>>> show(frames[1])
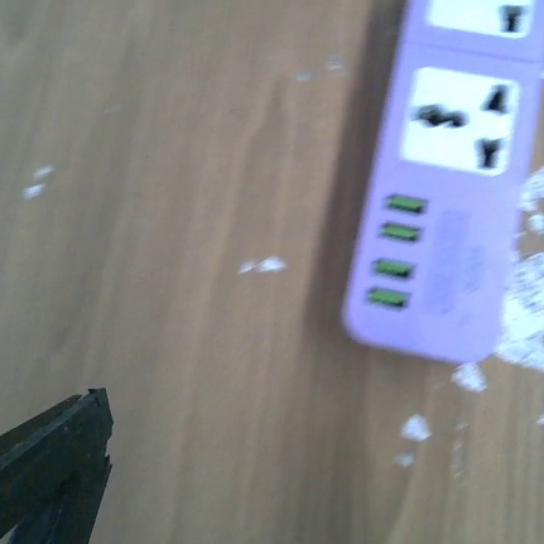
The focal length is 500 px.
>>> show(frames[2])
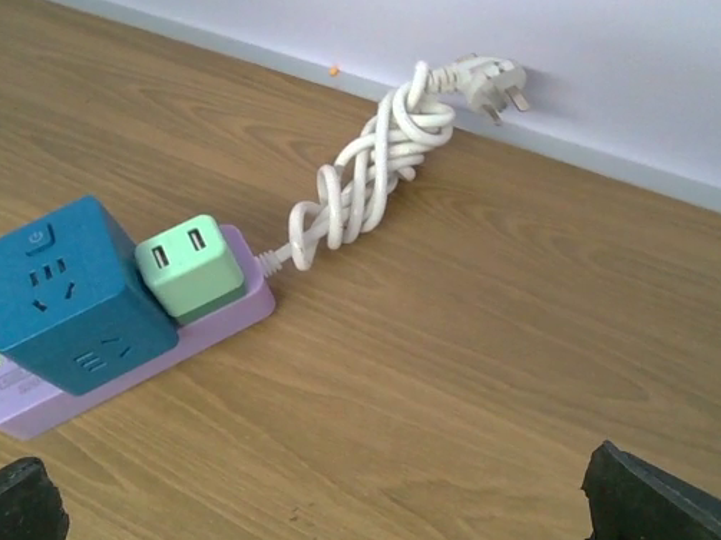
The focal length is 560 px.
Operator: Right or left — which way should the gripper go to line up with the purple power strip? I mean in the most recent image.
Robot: left
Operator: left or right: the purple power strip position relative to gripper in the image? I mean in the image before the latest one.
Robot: right
